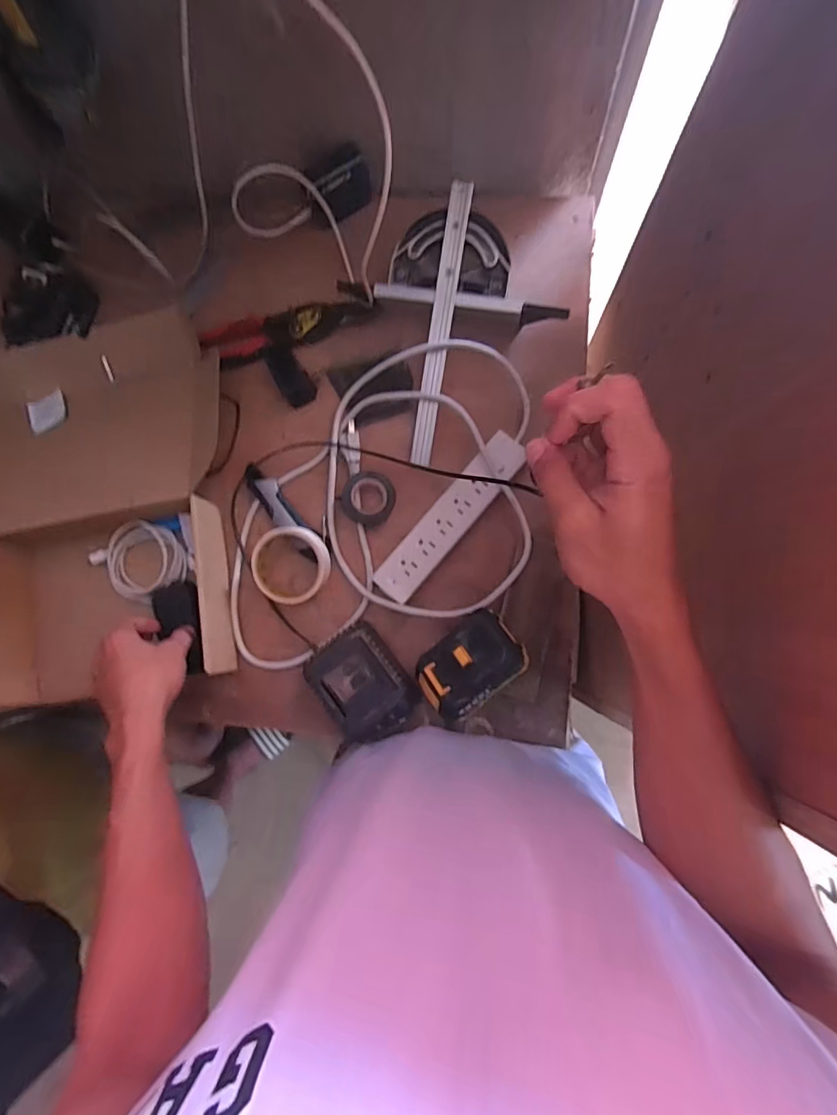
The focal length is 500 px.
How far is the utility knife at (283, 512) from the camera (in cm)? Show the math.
Edges: (247, 468), (314, 556)
Actual size across the view ≈ 13.5 cm
Size in pixels = √((314 − 247)² + (556 − 468)²) = 111 px
Depth = focal length × actual size ÷ size in pixels = 500 × 13.5 ÷ 111 = 60.8 cm
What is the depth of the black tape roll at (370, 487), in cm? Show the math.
Edges: (368, 470), (368, 530)
Actual size across the view ≈ 7.1 cm
Size in pixels = 530 − 470 = 60 px
Depth = focal length × actual size ÷ size in pixels = 500 × 7.1 ÷ 60 = 59.2 cm
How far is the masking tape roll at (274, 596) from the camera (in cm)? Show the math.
Edges: (250, 566), (331, 566)
Actual size across the view ≈ 9.6 cm
Size in pixels = 331 − 250 = 81 px
Depth = focal length × actual size ÷ size in pixels = 500 × 9.6 ÷ 81 = 59.3 cm
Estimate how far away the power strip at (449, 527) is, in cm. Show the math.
Edges: (516, 442), (384, 595)
Actual size across the view ≈ 23.9 cm
Size in pixels = √((516 − 384)² + (595 − 442)²) = 202 px
Depth = focal length × actual size ÷ size in pixels = 500 × 23.9 ÷ 202 = 59.2 cm
